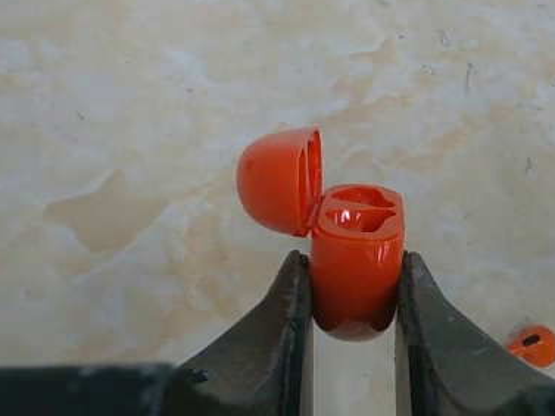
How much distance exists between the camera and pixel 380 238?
0.375 ft

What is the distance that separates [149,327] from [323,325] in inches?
3.90

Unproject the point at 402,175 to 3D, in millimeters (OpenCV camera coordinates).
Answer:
(56, -14, 251)

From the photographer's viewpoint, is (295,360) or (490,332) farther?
(490,332)

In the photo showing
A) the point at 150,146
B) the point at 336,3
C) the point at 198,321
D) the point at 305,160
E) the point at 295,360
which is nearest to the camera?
the point at 295,360

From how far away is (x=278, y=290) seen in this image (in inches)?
4.38

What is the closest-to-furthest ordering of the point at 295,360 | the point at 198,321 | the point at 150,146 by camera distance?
1. the point at 295,360
2. the point at 198,321
3. the point at 150,146

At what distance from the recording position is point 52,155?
0.750ft

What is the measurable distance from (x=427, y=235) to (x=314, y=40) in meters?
0.11

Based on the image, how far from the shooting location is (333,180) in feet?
0.80

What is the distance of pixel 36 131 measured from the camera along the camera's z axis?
23.2cm

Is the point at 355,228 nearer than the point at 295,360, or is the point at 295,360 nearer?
the point at 295,360

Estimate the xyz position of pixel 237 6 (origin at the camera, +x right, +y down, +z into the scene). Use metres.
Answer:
(-0.018, -0.096, 0.276)

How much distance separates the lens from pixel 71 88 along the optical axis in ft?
0.79

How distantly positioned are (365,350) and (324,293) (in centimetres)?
10.4

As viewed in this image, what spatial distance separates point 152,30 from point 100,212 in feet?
0.29

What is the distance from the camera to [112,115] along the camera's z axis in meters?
0.24

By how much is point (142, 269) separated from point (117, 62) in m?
0.09

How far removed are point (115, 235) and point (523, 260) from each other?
0.555 feet

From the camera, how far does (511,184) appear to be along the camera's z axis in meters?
0.26

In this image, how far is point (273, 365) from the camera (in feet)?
0.26

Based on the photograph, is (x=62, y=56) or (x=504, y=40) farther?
(x=504, y=40)

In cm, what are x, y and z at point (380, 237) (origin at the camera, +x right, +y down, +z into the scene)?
(2.1, 0.6, 11.5)
